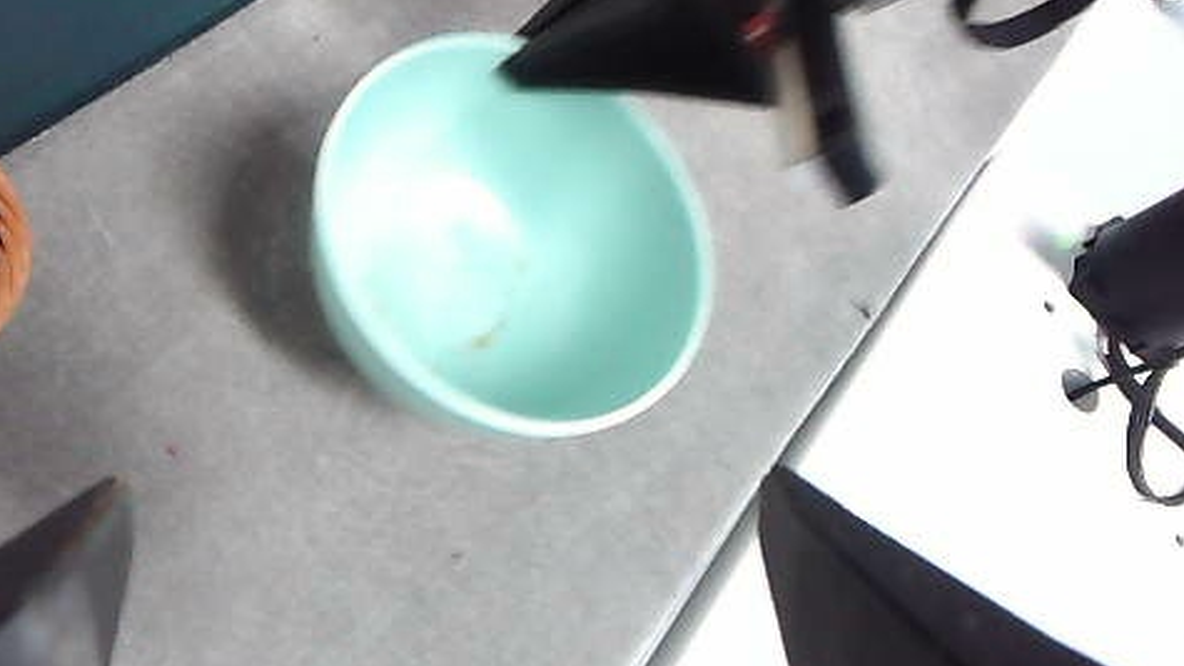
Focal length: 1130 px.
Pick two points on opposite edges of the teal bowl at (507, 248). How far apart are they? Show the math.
Actual span ≈ 12.6 cm
Opposite edges: (321, 142), (694, 354)
Span in pixels = √((694 − 321)² + (354 − 142)²) = 429 px
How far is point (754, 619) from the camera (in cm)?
38.0
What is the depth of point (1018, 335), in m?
0.486
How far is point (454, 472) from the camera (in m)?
0.363
